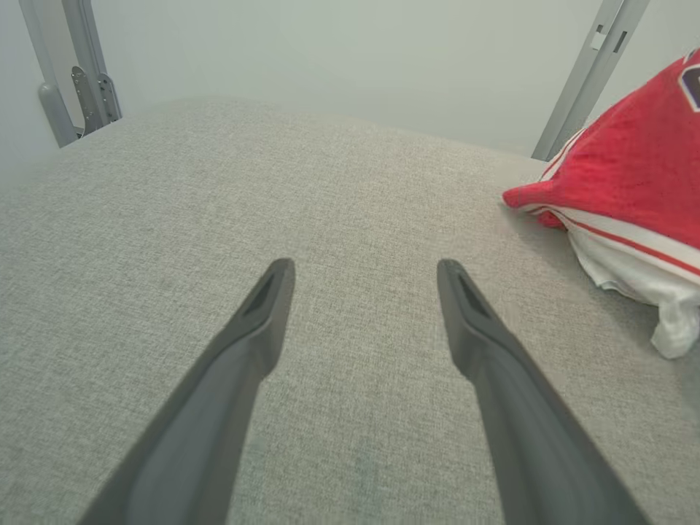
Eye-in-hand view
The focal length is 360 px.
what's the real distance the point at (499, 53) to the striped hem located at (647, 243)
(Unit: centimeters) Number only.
57.1

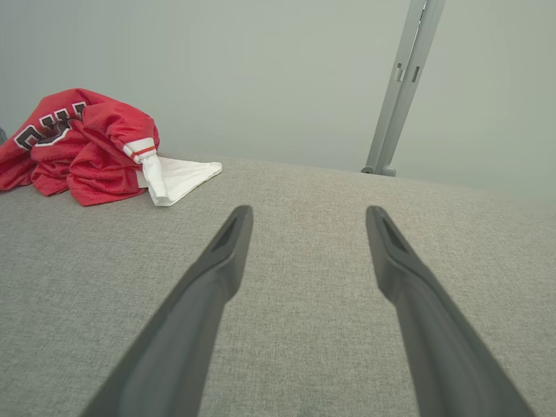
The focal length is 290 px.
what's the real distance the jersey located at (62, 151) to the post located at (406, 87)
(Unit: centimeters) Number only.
67.4

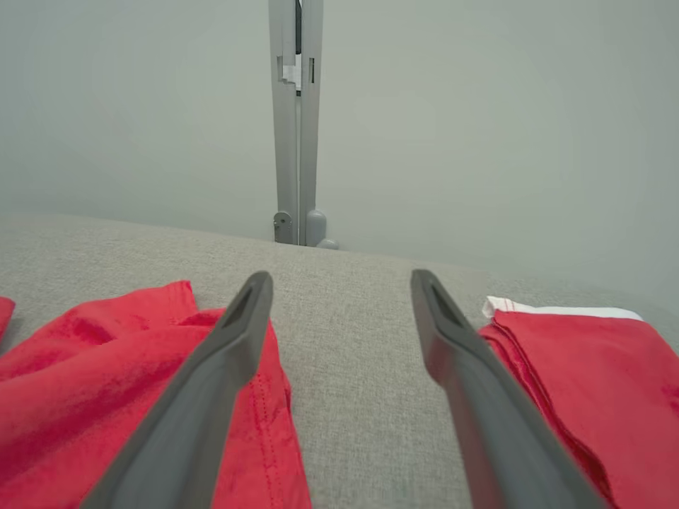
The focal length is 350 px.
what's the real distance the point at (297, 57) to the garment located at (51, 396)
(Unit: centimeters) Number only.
53.1

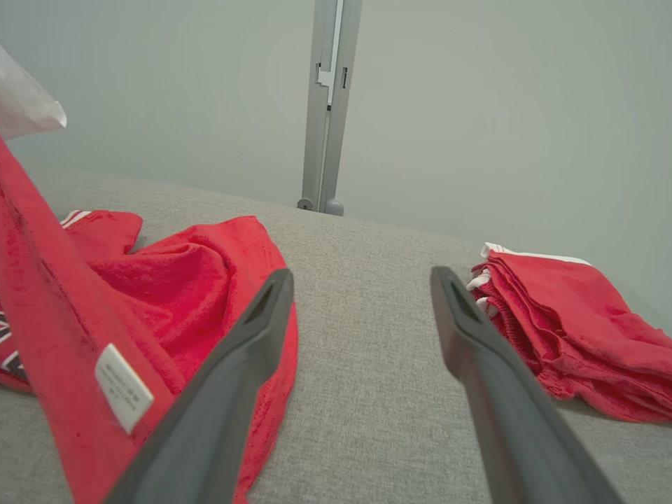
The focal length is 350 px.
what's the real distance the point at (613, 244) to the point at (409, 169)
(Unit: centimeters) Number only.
47.6

